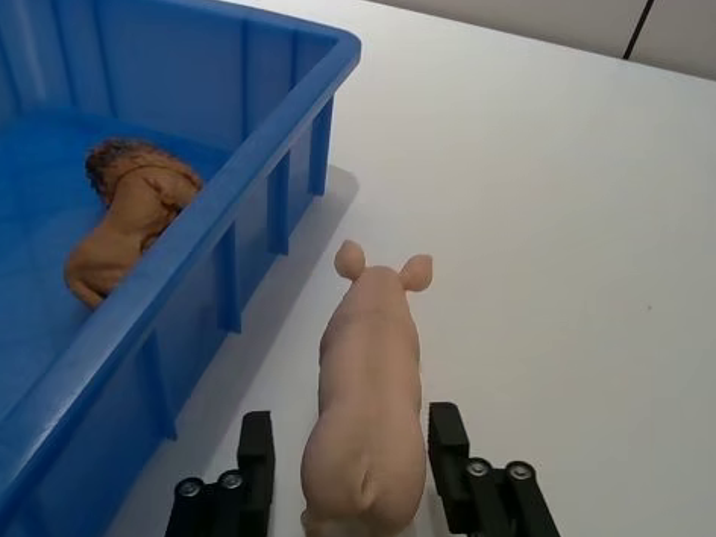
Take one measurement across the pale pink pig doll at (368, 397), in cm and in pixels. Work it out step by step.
True size: about 2.9 cm
Edges: (318, 396), (420, 400)
Apparent size = sqrt((420 - 318)^2 + (400 - 396)^2) = 102 px
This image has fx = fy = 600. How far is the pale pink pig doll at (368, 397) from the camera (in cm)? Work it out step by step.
Distance = focal length * true size / apparent size = 600 * 2.9 / 102 = 17.1 cm
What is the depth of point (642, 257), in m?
0.289
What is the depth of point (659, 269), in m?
0.283
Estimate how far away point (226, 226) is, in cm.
16.4
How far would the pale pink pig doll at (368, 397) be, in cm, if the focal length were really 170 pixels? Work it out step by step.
Distance = focal length * true size / apparent size = 170 * 2.9 / 102 = 4.8 cm
